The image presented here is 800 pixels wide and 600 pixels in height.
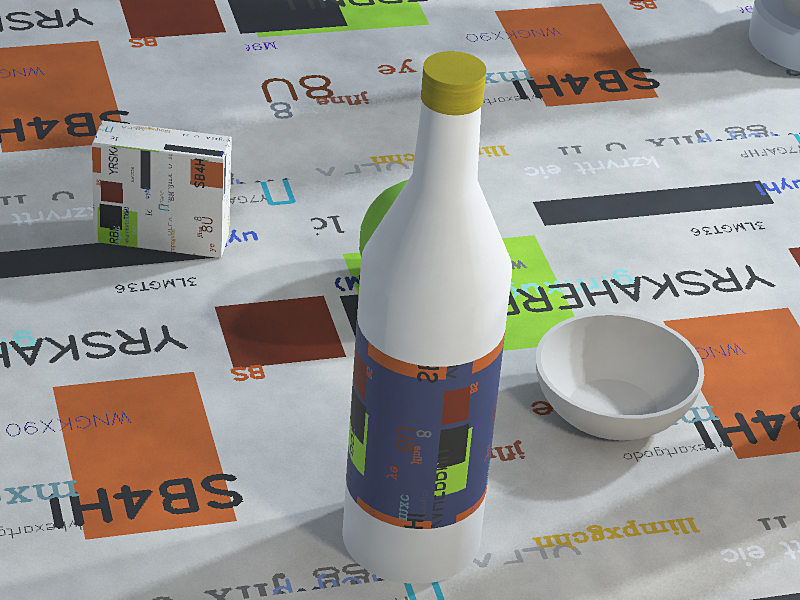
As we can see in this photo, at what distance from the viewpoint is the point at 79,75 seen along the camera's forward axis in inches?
65.07

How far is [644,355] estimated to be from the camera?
4.647ft

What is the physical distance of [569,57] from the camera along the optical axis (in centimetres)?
171.5

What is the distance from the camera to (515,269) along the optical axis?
4.939 ft

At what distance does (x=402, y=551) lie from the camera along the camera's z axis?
1.260 metres

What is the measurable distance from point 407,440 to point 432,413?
23mm

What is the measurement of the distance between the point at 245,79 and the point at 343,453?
1.311 ft

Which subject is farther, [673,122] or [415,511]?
[673,122]

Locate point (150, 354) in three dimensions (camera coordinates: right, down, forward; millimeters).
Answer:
(-149, 32, 1414)

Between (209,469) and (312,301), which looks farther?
(312,301)

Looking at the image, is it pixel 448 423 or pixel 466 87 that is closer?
pixel 466 87

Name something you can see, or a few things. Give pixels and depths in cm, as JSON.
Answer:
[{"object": "bowl", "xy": [618, 374], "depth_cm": 141.8}]

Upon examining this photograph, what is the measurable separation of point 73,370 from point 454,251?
0.333 metres

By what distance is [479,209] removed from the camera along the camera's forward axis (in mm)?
1159

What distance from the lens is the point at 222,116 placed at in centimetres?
162.3

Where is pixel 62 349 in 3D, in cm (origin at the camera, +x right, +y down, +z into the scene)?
(-20.1, 2.9, 141.2)

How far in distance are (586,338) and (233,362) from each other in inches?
8.30

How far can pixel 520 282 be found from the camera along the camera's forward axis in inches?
58.84
